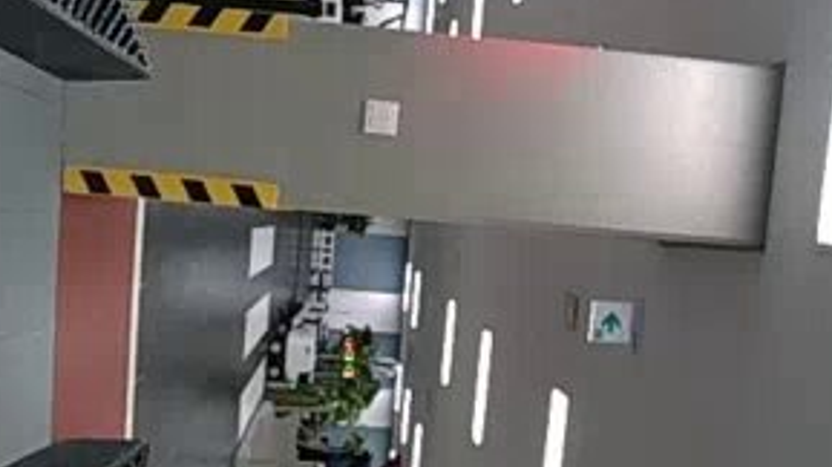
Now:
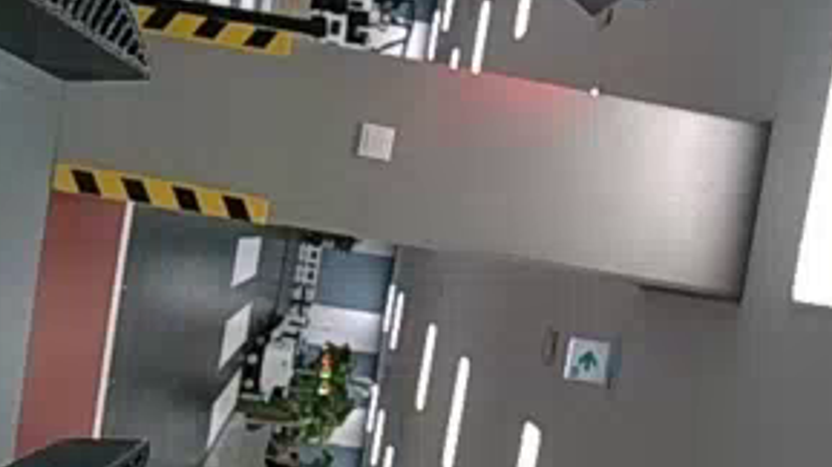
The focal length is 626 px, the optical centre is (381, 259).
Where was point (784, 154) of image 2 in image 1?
[799, 95]
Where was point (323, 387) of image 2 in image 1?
[348, 370]
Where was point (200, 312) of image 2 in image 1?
[220, 305]
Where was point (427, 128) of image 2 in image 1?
[431, 99]
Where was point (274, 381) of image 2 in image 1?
[299, 368]
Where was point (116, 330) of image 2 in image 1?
[139, 327]
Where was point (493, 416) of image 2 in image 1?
[519, 386]
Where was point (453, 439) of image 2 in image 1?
[481, 412]
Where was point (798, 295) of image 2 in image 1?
[823, 238]
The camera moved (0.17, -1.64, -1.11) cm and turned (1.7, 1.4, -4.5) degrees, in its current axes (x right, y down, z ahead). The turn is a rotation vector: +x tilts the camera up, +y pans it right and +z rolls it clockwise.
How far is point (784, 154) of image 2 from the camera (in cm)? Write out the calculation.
In image 1: (799, 95)
Lens distortion: small
Without the rotation = (799, 95) rotated by (-1.7, -1.4, 4.5) degrees = (785, 149)
Disparity in y = 149 − 154 = -5 px, too small to triangulate
Depth by eye ≈ 230.8 cm
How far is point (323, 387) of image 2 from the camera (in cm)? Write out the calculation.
In image 1: (348, 370)
Lens distortion: small
Without the rotation = (348, 370) rotated by (-1.7, -1.4, 4.5) degrees = (323, 386)
Disparity in y = 386 − 387 = -1 px, too small to triangulate
Depth by eye ≈ 737.8 cm
